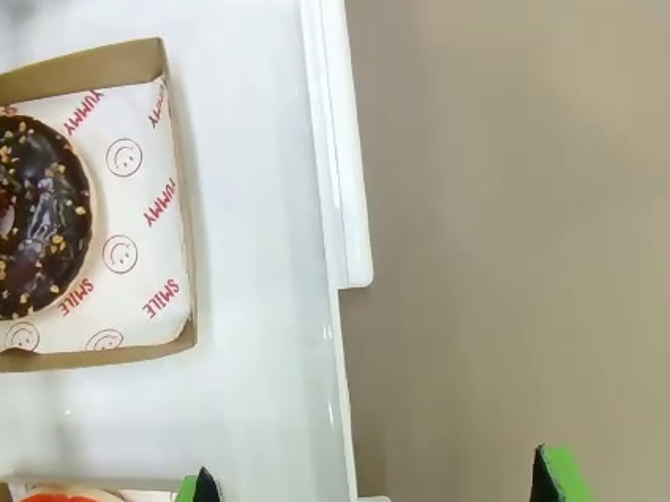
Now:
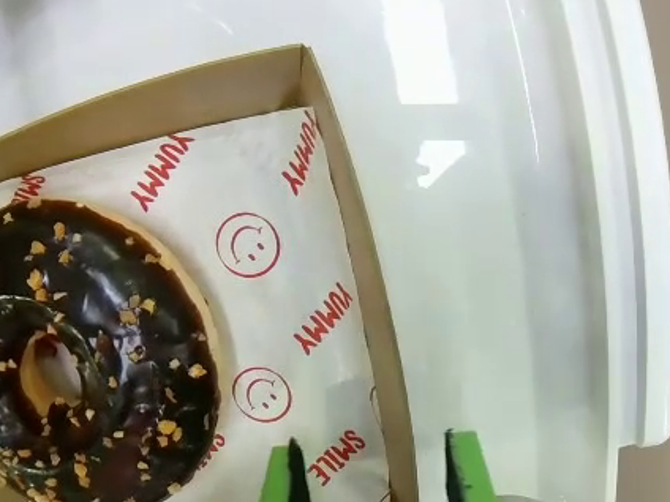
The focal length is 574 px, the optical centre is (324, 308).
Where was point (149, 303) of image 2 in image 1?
[61, 168]
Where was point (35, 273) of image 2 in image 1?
[4, 147]
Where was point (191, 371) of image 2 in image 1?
[77, 209]
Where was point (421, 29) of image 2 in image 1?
[232, 41]
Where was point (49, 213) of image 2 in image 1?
[18, 119]
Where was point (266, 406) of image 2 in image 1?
[121, 262]
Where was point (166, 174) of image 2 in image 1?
[85, 114]
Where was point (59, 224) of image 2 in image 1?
[23, 123]
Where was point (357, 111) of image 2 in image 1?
[192, 83]
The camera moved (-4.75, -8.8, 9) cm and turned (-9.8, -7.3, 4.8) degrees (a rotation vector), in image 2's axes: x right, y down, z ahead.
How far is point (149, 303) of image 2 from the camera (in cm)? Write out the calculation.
Same point in image 1: (61, 168)
Lens distortion: too large to triangulate
Depth ≈ 13.3 cm
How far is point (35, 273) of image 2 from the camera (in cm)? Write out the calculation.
Same point in image 1: (4, 147)
Lens distortion: too large to triangulate
Depth ≈ 13.1 cm
